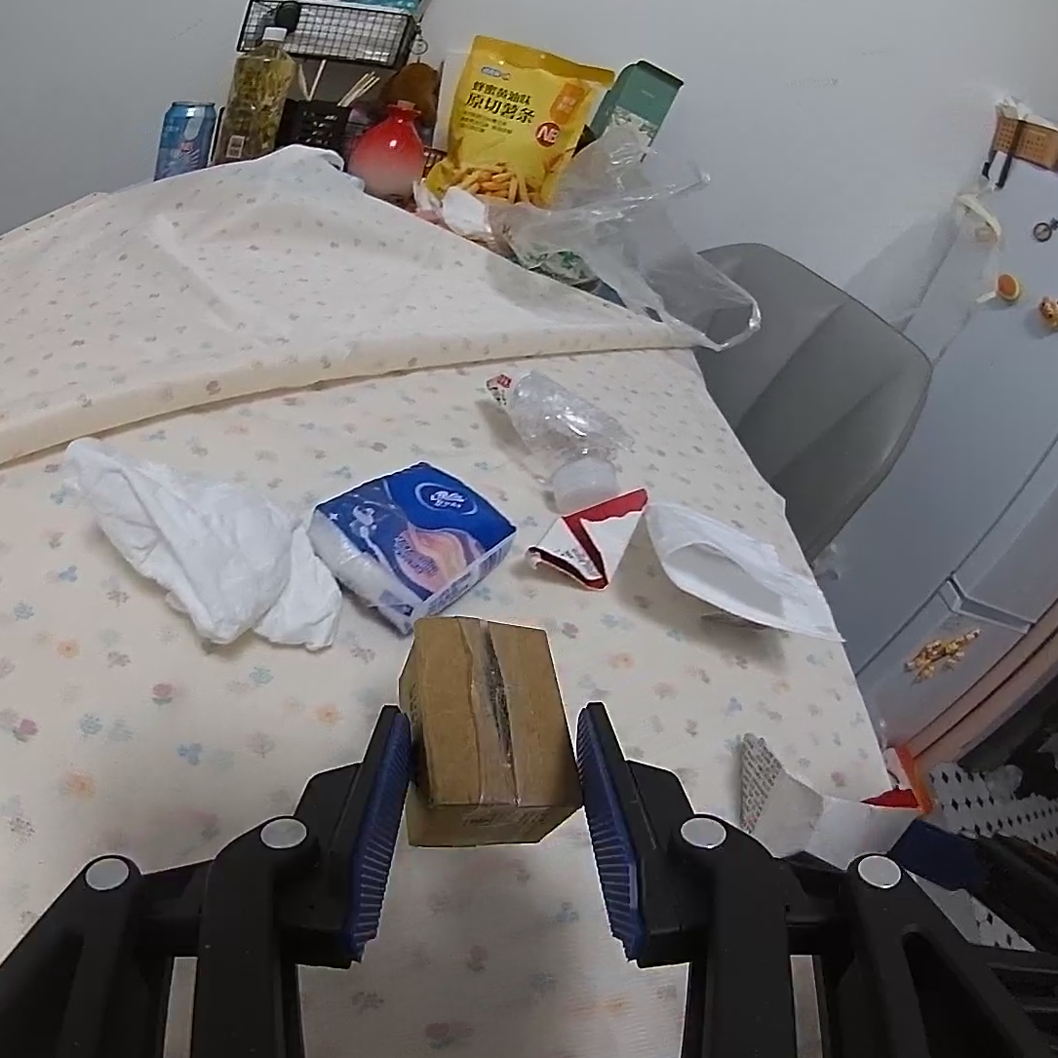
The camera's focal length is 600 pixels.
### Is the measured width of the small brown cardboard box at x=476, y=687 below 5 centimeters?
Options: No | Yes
Yes

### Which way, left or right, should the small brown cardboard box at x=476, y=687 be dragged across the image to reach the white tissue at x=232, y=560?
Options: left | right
left

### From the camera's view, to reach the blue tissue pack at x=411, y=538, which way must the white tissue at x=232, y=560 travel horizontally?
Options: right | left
right

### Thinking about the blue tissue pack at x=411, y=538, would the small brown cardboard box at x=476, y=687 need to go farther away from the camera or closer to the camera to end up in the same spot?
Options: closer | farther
farther

